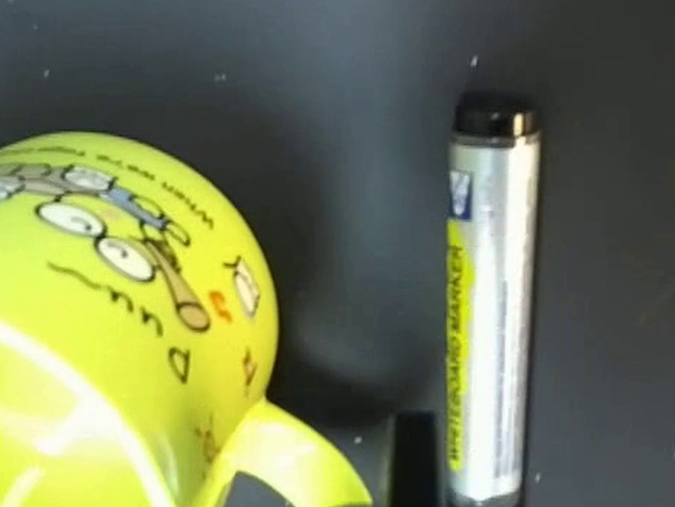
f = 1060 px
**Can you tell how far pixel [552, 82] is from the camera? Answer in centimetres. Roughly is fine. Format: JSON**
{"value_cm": 23}

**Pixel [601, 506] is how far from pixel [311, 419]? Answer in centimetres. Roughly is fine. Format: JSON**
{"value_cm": 8}

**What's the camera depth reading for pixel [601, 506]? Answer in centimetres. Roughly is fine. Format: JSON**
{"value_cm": 26}

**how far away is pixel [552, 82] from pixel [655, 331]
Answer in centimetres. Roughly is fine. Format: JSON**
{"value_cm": 6}

